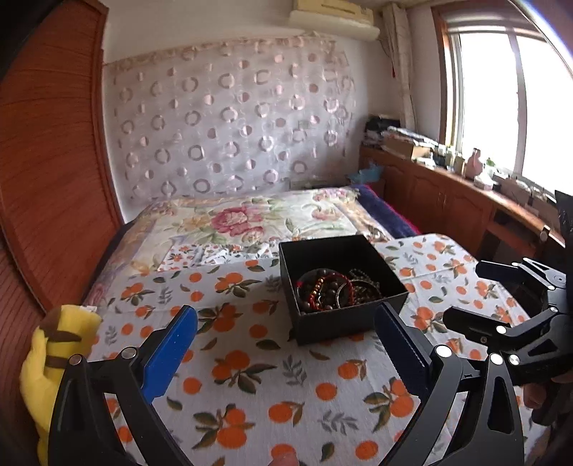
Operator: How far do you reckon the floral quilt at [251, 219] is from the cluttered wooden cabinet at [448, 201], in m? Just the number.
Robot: 1.277
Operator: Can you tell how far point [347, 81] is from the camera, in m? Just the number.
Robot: 1.658
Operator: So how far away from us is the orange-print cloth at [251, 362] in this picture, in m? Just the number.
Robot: 0.209
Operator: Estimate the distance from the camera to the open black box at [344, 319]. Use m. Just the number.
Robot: 0.211
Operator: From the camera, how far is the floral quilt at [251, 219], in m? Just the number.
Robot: 1.091
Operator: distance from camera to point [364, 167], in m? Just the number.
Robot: 2.073
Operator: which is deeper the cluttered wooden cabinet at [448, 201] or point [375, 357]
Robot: cluttered wooden cabinet at [448, 201]
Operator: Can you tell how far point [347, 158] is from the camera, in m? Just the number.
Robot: 2.076
